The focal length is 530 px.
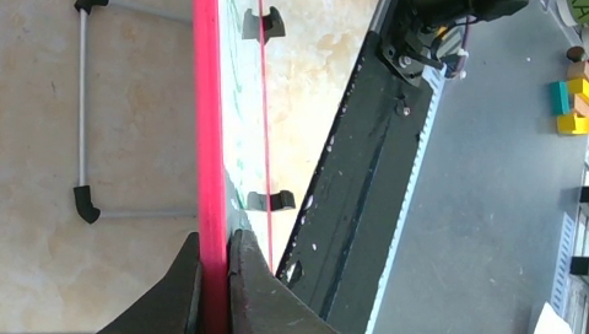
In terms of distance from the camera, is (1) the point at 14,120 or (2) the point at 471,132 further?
(2) the point at 471,132

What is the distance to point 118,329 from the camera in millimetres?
79

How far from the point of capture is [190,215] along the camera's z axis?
391 mm

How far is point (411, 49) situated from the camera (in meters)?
0.60

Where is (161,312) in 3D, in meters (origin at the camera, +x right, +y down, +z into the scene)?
(-0.024, 0.026, 0.092)

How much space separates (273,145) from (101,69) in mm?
164

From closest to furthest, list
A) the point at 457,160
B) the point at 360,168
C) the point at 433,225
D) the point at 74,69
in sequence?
the point at 74,69, the point at 360,168, the point at 433,225, the point at 457,160

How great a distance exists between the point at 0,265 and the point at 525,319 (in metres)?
0.66

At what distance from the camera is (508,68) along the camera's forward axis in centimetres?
77.8

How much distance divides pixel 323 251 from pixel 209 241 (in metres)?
0.38

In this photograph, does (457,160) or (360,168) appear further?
(457,160)

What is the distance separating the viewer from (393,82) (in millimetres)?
585

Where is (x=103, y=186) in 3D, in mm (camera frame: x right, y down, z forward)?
(-129, 13, 345)

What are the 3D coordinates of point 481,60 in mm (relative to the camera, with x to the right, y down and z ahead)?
(237, -137, 725)

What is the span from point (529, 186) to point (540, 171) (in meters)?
0.04

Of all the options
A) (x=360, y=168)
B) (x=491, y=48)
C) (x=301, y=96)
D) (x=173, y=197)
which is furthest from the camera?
(x=491, y=48)

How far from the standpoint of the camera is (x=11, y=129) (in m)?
0.30

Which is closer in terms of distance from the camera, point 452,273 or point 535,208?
point 452,273

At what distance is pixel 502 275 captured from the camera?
2.301 ft

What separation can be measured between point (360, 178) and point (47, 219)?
1.008 ft

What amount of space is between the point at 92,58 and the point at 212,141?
0.27m

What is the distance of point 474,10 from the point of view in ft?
1.82

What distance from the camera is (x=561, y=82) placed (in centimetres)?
87.2
